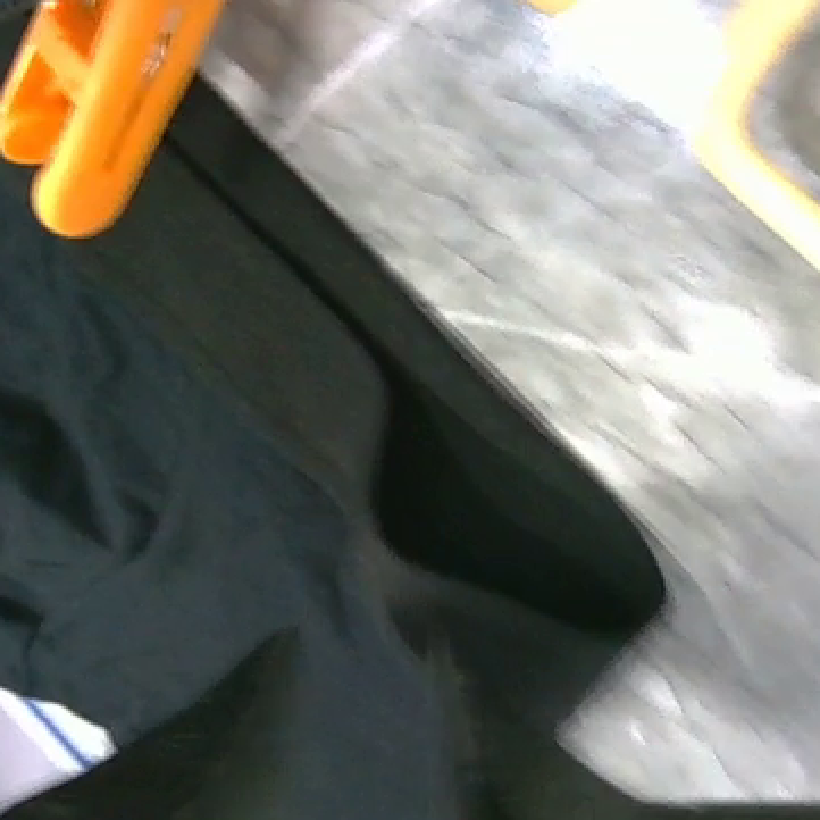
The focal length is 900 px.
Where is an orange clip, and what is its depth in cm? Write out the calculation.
Position in the image: (101, 69)
Edge pixels: (13, 61), (165, 128)
Size in pixels = √((165 − 13)² + (128 − 61)²) = 166 px
Actual size ≈ 2.5 cm
Distance = focal length × actual size / size in pixels = 900 × 2.5 / 166 = 13.6 cm
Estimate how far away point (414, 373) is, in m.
0.15
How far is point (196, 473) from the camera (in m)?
0.20
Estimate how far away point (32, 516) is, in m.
0.24
